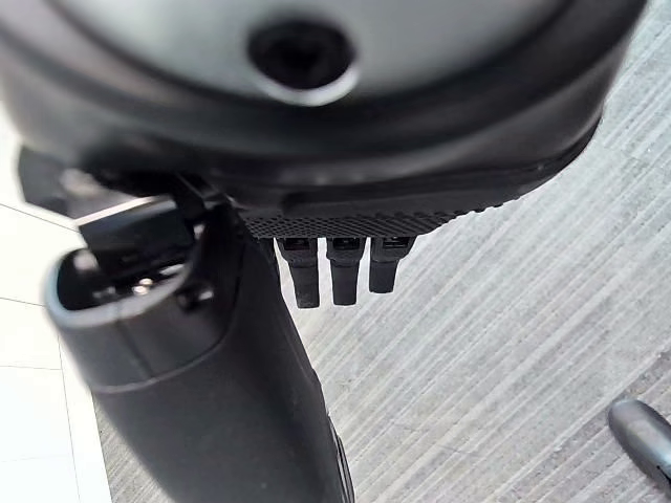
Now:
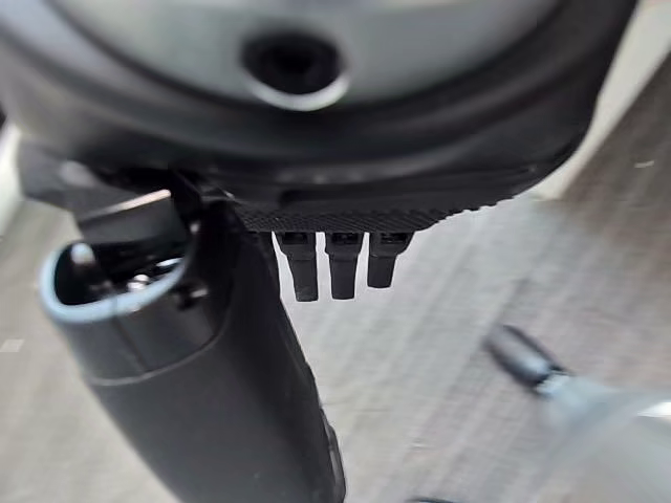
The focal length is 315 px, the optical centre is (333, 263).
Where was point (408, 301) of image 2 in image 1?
[502, 342]
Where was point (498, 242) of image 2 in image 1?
[632, 308]
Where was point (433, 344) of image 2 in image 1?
[520, 396]
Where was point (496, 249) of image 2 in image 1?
[627, 316]
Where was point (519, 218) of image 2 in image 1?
[666, 287]
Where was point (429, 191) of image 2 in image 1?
on the gripper
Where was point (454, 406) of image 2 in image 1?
[527, 470]
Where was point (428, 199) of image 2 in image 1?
on the gripper
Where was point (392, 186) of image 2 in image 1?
on the gripper
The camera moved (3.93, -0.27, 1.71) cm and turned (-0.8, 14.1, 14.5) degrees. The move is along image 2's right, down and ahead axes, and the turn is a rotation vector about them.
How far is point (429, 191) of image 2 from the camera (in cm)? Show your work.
Match in image 1: it moves with the camera, so can't triangulate
Estimated depth: about 7.0 cm
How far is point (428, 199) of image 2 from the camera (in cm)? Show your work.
Match in image 1: it moves with the camera, so can't triangulate
Estimated depth: about 7.5 cm
